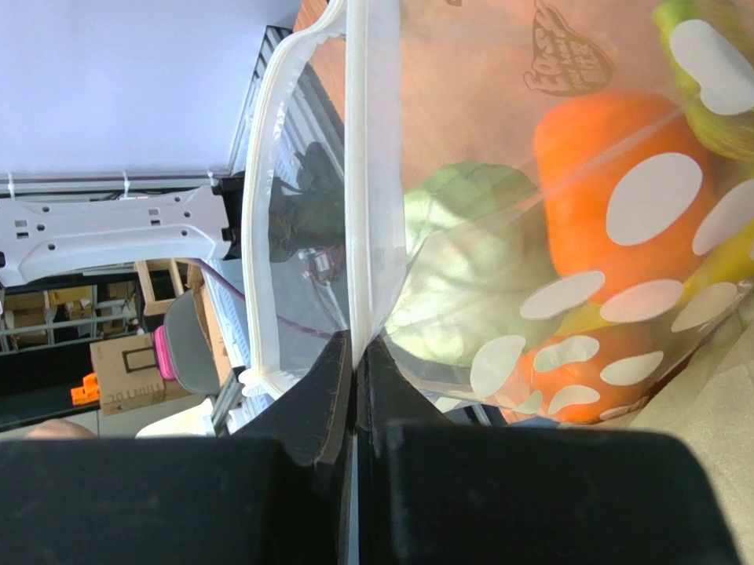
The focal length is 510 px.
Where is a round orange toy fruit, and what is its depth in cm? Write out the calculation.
Location: (621, 154)
Endpoints: (545, 205), (711, 180)
Size in pixels = sqrt((711 - 545)^2 + (205 - 180)^2) = 168 px
True size ≈ 5.3 cm
Depth = focal length * true size / size in pixels = 510 * 5.3 / 168 = 16.1 cm
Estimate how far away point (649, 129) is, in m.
0.159
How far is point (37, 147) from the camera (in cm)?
73.3
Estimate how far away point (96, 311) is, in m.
4.321
